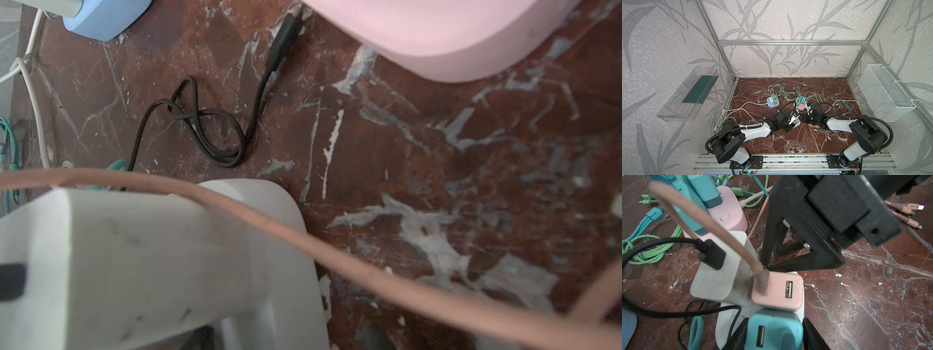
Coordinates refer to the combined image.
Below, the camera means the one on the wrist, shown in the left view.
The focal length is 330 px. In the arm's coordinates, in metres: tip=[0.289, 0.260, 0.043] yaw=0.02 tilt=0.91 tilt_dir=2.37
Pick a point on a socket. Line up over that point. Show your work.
Socket: pixel (271, 260)
Spot straight below the gripper: (339, 309)
Offset right in the image ≈ -0.010 m
Offset up in the image ≈ 0.017 m
Image right, in the arm's axes = (cos(yaw), sin(yaw)) = (cos(0.02), sin(0.02)) = (1.000, 0.020)
Image up, in the arm's axes = (-sin(yaw), cos(yaw)) = (-0.020, 1.000)
Move = offset right × image right + offset up × image up = -0.010 × (1.000, 0.020) + 0.017 × (-0.020, 1.000) = (-0.010, 0.017) m
Target = tip + move = (0.289, 0.260) + (-0.010, 0.017) = (0.279, 0.277) m
Distance to move = √((-0.010)² + 0.017²) = 0.01972 m
Lined up before moving (within 0.02 m)? 0.01972 < 0.02, so yes
